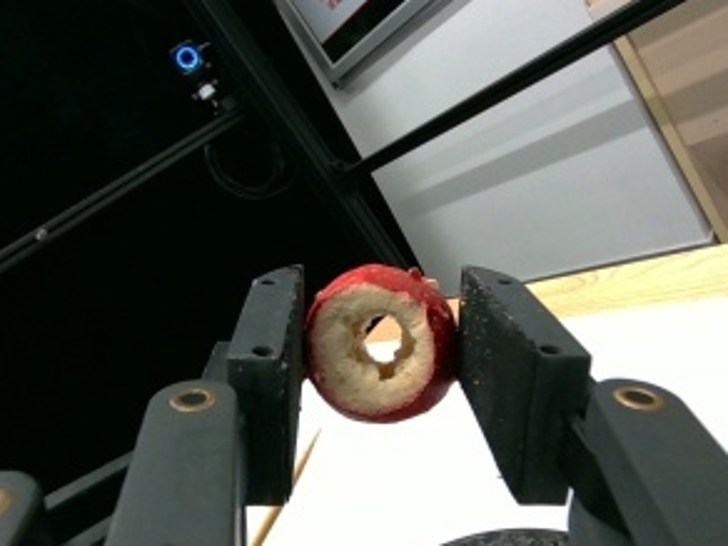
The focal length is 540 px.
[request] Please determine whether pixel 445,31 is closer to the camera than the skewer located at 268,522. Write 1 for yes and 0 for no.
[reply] 0
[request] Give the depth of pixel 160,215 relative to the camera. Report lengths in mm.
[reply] Depth: 1398 mm.
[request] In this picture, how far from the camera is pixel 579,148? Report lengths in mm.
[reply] The camera is 1399 mm from pixel 579,148.
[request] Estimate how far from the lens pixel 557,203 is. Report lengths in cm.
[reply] 151 cm from the camera.
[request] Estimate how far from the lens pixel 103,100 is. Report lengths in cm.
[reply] Roughly 134 cm from the viewpoint.
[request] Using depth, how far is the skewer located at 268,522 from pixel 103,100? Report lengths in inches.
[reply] About 50 in.
